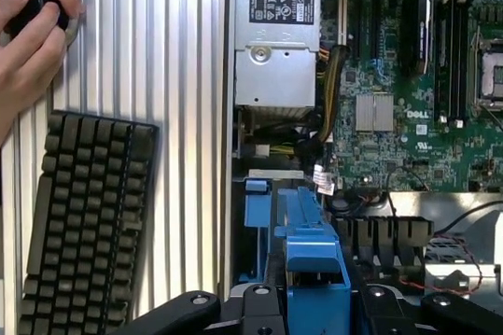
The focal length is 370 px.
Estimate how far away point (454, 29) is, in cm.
43.5
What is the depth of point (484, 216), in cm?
38.7
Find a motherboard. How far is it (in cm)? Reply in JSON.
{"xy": [455, 94], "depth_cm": 43.7}
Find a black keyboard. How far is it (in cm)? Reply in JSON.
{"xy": [97, 162], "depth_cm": 41.9}
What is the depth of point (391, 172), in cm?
43.4
